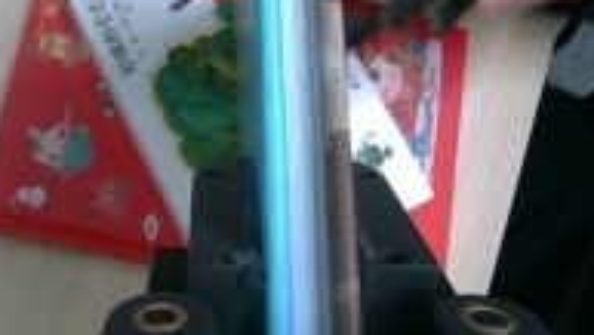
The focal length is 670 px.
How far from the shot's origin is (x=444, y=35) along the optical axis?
16.11 inches

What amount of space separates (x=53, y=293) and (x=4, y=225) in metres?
0.041

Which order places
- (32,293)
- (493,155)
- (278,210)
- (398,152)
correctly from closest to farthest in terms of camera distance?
(278,210), (32,293), (398,152), (493,155)

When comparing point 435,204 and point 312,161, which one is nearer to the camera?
point 312,161

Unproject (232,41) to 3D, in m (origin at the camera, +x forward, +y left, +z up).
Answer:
(0.349, 0.035, 0.066)

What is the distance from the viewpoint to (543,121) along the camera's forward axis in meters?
0.540

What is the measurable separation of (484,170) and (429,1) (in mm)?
131

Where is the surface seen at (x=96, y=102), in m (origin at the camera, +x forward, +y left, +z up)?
(0.331, 0.102, 0.033)

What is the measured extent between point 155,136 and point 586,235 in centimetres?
33.4

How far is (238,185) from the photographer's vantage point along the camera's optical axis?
0.102 metres

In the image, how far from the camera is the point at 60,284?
1.035 ft

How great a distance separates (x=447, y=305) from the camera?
7.7 centimetres

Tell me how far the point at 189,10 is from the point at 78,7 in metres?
0.057

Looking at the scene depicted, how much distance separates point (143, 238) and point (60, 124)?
7.0cm

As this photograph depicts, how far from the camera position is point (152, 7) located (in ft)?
1.115

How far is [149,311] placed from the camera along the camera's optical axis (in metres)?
0.074

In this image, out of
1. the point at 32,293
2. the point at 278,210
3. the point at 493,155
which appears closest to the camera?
the point at 278,210

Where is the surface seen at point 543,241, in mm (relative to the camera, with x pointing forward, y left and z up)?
(503, -175, -53)

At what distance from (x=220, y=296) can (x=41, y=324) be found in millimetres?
263

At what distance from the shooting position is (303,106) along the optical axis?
0.267 ft

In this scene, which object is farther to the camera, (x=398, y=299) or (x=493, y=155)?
(x=493, y=155)

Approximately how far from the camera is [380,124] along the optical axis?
36.4 cm

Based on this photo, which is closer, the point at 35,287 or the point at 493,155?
the point at 35,287
